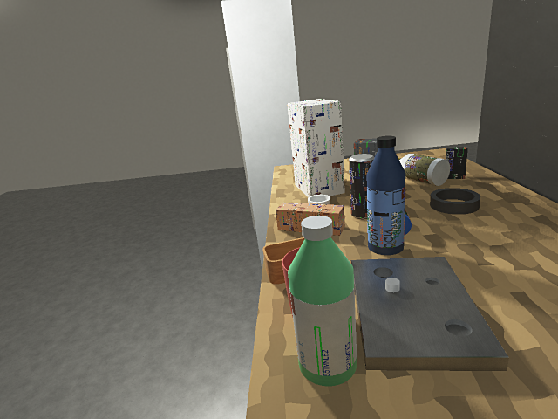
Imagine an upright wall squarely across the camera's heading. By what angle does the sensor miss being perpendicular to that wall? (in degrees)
68

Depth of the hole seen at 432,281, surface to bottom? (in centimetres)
0.5

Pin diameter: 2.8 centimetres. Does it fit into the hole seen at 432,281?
No

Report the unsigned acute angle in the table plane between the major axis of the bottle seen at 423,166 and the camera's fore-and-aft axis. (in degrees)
27

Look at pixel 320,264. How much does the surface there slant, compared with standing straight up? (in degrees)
30

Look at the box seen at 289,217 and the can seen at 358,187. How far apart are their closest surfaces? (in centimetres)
4.3

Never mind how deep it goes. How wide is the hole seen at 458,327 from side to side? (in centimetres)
2.8

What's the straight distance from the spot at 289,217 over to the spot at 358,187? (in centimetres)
15.9

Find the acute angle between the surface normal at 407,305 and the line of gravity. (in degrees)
0

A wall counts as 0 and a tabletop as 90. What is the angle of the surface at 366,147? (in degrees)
2

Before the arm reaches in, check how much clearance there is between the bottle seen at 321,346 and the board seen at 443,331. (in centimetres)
0.9

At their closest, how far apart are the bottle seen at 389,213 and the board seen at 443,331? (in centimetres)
4.3

